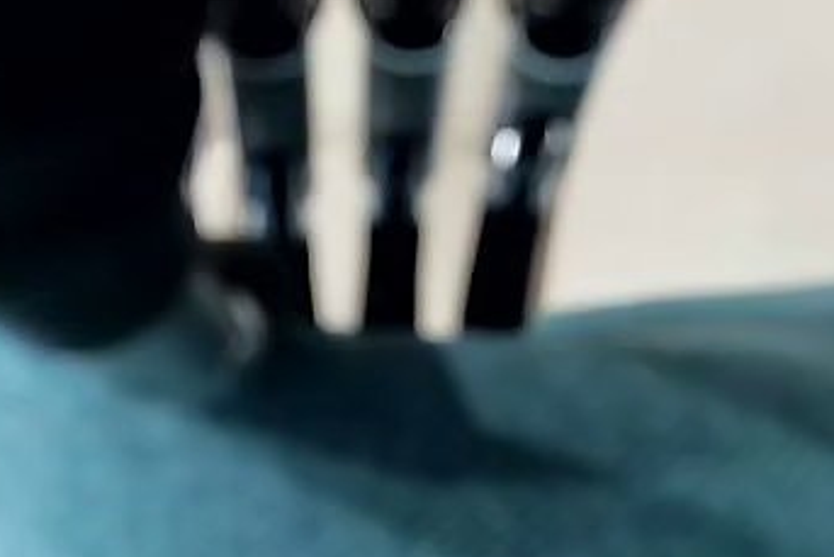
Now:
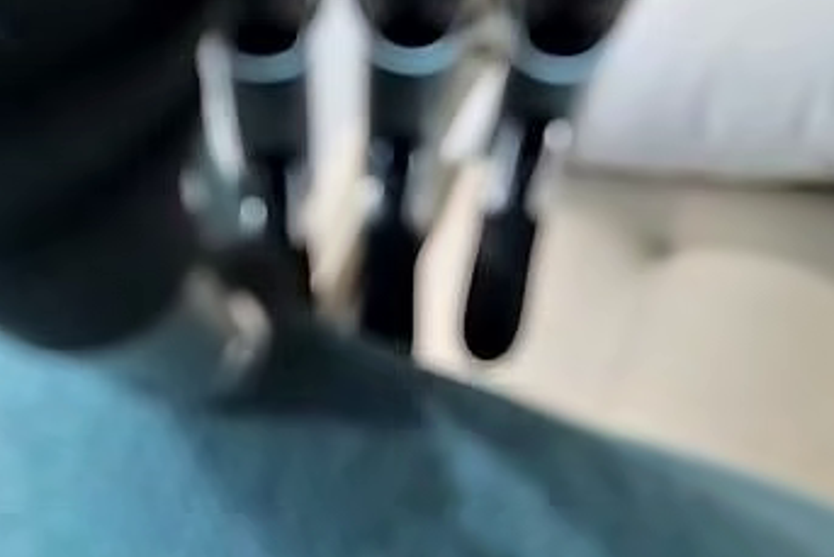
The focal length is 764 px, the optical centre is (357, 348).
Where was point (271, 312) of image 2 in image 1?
on the gripper
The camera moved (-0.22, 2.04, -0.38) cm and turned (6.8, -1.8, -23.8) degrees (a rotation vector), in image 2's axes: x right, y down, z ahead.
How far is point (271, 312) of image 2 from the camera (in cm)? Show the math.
In image 1: it moves with the camera, so can't triangulate
Depth by eye: about 9.3 cm
